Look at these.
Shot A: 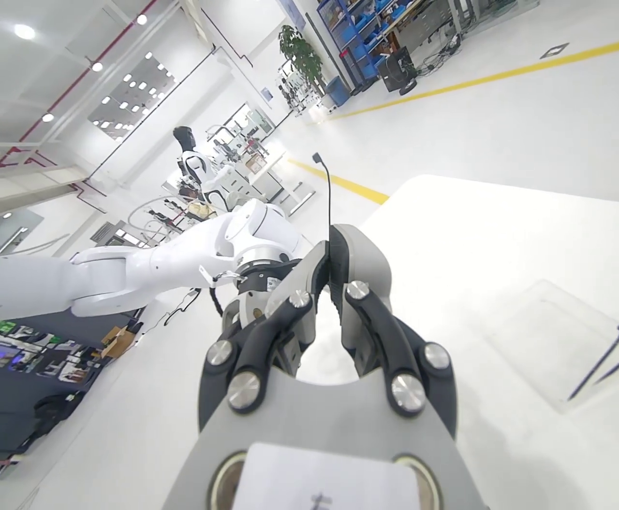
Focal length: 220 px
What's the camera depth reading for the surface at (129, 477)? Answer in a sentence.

The surface at (129, 477) is at a depth of 5.0 feet.

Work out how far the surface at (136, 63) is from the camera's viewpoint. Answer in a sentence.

The distance from the camera to the surface at (136, 63) is 16.0 feet.

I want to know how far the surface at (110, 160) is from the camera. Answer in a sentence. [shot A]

The camera is separated from the surface at (110, 160) by 17.4 feet.

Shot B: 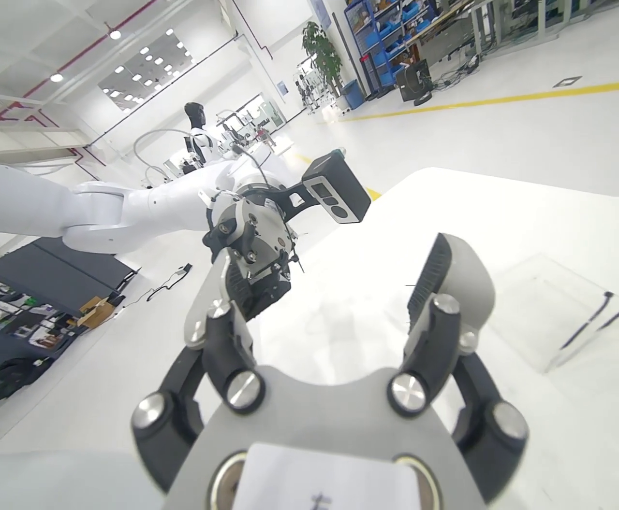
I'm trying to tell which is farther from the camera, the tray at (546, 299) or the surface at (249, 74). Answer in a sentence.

Between the tray at (546, 299) and the surface at (249, 74), the one lying at greater depth is the surface at (249, 74).

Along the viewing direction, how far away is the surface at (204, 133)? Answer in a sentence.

The camera sees the surface at (204, 133) at a depth of 7.7 feet.

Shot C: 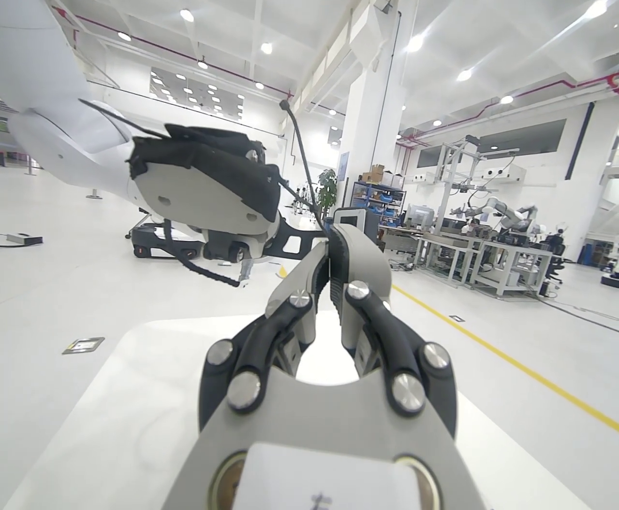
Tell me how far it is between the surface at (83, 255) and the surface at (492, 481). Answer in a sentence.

Between the surface at (83, 255) and the surface at (492, 481), the distance is 10.7 feet.

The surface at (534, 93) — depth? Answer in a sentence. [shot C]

The surface at (534, 93) is at a depth of 14.6 feet.

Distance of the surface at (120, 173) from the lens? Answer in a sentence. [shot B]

The camera is separated from the surface at (120, 173) by 18.6 feet.

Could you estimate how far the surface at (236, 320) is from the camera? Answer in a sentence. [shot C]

The picture puts the surface at (236, 320) at a depth of 1.7 feet.

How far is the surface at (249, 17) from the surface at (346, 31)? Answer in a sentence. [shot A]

Going straight from the surface at (249, 17) to the surface at (346, 31) covers 8.5 feet.

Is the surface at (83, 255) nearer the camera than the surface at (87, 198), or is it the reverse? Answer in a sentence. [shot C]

In the comparison between the surface at (83, 255) and the surface at (87, 198), the closer to the camera is the surface at (83, 255).

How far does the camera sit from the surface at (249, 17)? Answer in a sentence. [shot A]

The depth at the surface at (249, 17) is 15.8 feet.

